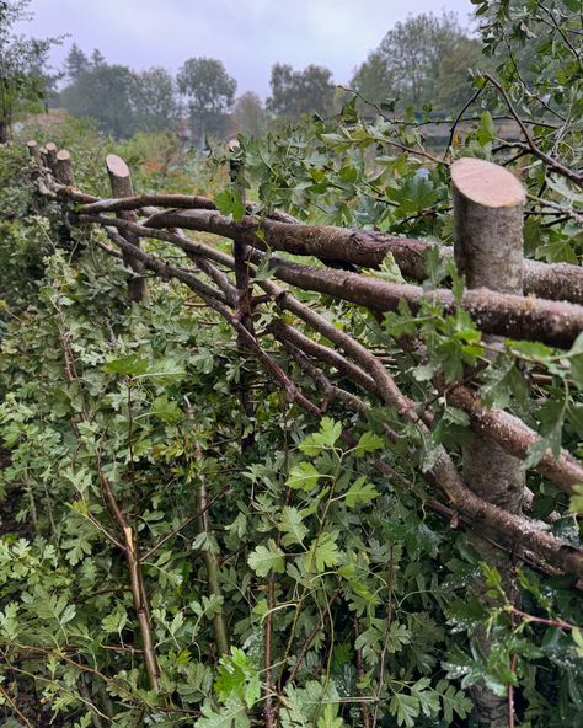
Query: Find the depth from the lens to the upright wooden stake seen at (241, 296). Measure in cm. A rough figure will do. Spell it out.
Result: One hundred fifty-six centimetres.
